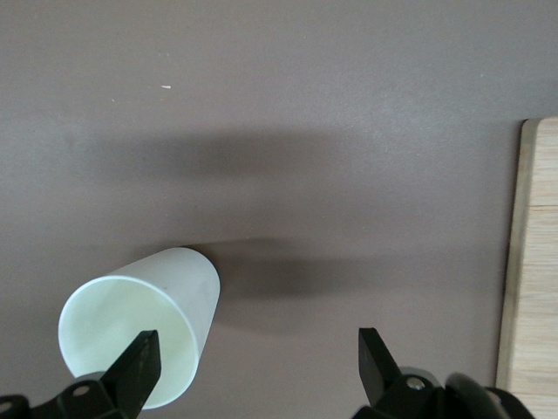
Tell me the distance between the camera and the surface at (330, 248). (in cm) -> 23.4 centimetres
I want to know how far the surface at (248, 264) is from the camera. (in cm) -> 24.2 centimetres
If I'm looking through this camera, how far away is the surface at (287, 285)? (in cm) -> 24.2 centimetres
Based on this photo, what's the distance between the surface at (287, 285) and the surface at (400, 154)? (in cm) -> 11.8 centimetres
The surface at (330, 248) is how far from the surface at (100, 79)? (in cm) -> 19.4 centimetres
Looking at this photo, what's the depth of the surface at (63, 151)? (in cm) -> 23.9 centimetres
